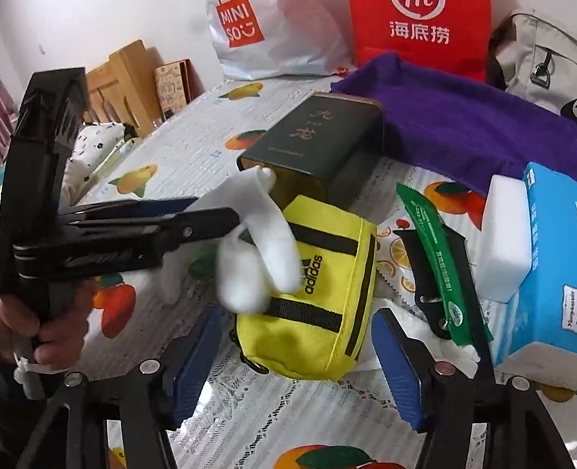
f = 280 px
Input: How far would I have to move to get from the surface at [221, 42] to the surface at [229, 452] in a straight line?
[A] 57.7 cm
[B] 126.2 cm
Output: [A]
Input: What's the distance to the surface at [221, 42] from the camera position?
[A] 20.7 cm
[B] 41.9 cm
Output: [B]
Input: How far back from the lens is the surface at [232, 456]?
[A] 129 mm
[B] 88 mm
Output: [A]
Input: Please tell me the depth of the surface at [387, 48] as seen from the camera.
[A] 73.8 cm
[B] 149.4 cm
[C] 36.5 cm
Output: [C]
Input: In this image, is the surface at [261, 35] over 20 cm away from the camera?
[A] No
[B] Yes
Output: [B]
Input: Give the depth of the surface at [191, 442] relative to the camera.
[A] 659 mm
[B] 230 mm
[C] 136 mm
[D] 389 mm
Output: [C]
